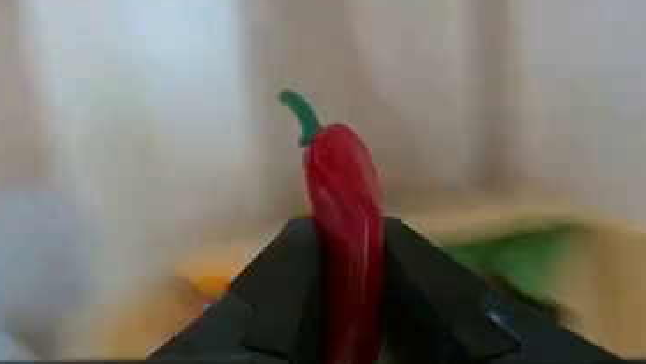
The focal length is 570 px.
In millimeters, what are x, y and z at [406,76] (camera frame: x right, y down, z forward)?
(33, -42, 230)

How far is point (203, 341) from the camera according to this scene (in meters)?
0.063

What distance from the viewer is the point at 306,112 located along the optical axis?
235 millimetres

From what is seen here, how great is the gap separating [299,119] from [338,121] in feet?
0.053

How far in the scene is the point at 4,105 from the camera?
23.7 centimetres

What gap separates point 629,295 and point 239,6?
0.187 meters

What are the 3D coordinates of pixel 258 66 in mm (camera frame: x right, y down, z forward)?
(-26, -47, 230)

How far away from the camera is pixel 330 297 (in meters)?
0.093

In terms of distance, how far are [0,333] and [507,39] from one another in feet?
0.869

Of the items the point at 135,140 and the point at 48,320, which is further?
the point at 48,320

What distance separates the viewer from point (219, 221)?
251 mm

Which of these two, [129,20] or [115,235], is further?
[115,235]

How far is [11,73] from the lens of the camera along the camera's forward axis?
23.3 centimetres

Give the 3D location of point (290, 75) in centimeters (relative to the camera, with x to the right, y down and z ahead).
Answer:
(-1.4, -4.4, 23.1)

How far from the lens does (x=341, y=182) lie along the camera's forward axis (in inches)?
3.99

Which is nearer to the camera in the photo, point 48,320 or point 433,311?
point 433,311

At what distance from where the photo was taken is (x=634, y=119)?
0.233m

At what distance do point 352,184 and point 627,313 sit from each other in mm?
178

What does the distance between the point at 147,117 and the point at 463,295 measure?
191mm

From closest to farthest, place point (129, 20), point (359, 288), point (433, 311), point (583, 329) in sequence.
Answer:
point (433, 311), point (359, 288), point (129, 20), point (583, 329)

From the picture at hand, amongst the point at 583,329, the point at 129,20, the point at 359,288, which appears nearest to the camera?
the point at 359,288

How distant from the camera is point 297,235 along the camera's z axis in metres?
0.098
